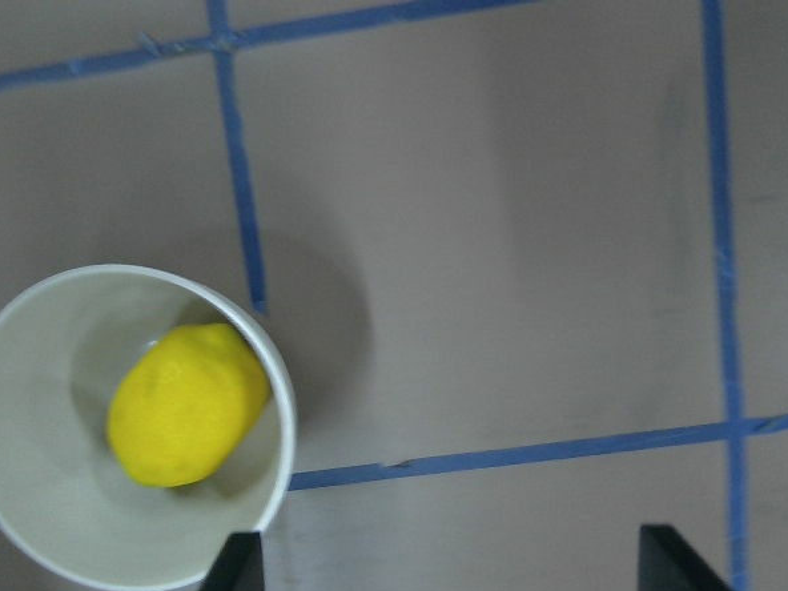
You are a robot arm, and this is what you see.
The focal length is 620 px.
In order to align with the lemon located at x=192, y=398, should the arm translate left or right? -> Left
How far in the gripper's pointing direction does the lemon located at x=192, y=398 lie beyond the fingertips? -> Approximately 13.4 cm
